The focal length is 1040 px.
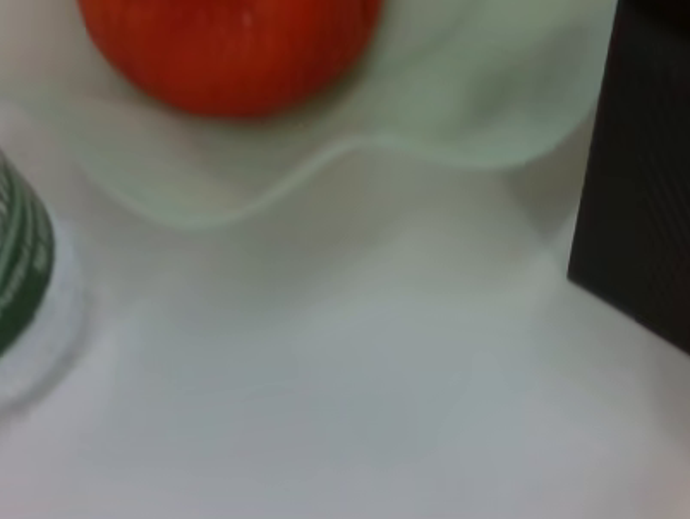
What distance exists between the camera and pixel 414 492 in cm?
24.3

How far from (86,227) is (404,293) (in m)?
0.085

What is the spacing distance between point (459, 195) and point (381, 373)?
0.170ft

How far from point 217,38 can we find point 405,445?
107 mm

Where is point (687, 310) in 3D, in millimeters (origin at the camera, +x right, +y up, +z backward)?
(76, -11, -227)

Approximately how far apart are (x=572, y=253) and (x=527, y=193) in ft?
0.096

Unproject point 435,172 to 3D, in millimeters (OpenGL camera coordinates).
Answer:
(24, 23, -273)

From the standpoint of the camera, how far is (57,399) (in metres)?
0.261

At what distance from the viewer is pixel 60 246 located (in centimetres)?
25.0

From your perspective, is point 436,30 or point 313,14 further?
point 436,30

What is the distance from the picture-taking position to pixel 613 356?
0.818ft

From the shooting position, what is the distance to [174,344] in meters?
0.263

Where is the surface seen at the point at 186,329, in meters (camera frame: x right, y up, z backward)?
(-0.039, -0.017, -0.264)

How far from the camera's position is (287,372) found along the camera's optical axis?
25.7 cm

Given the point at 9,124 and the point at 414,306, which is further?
the point at 9,124

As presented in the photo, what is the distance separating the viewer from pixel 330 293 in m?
0.264

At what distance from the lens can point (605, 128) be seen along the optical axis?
0.189 m

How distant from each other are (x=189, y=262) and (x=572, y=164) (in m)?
0.103

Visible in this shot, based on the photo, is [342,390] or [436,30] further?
[436,30]

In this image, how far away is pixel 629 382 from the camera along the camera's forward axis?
247 millimetres

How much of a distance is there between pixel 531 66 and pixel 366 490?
0.115 meters
